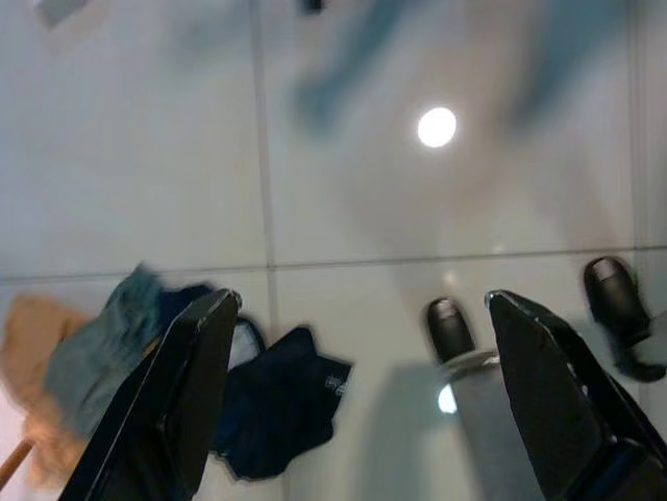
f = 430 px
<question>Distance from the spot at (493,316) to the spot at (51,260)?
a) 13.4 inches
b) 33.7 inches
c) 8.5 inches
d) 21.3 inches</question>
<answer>b</answer>
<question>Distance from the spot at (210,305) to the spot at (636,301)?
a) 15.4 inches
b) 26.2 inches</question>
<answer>b</answer>
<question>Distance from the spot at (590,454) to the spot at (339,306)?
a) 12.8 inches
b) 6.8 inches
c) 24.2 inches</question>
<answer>c</answer>
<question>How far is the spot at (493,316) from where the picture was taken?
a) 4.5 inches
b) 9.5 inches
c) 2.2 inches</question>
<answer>a</answer>
